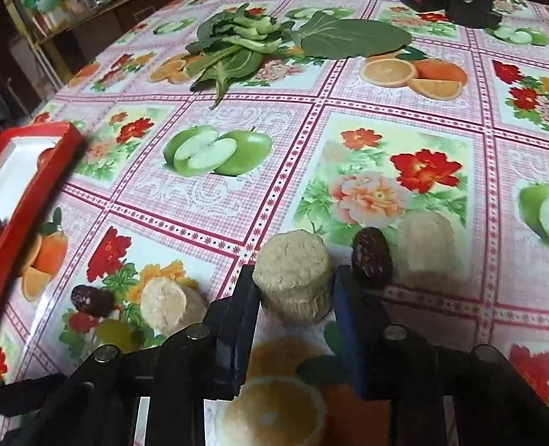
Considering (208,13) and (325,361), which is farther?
(208,13)

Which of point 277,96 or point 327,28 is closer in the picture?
point 277,96

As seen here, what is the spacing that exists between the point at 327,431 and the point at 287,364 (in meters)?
0.035

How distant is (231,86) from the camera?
0.814ft

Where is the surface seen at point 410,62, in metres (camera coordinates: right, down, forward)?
(0.113, -0.133, 0.214)

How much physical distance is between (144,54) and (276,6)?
196mm

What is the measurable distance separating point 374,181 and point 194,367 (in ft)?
0.439

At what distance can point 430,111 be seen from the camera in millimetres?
181

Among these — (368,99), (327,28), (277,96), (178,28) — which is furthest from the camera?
(178,28)

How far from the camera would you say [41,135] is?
0.902 ft

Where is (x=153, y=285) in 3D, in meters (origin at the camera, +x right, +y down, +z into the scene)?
(-0.056, 0.029, 0.133)

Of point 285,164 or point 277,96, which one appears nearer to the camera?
point 285,164

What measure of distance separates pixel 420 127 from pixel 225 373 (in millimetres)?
179

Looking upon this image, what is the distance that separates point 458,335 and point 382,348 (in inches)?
2.68

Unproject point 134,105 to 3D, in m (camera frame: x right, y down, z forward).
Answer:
(-0.147, -0.117, 0.279)

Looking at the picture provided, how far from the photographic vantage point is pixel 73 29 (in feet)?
3.707

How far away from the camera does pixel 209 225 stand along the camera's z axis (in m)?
0.172

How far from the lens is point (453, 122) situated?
0.172 meters

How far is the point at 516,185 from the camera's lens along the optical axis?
0.451ft

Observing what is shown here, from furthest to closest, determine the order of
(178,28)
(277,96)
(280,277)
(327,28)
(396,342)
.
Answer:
(178,28)
(327,28)
(277,96)
(280,277)
(396,342)

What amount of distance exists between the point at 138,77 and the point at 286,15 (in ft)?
0.648

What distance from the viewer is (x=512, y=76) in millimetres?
183

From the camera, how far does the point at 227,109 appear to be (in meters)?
0.229
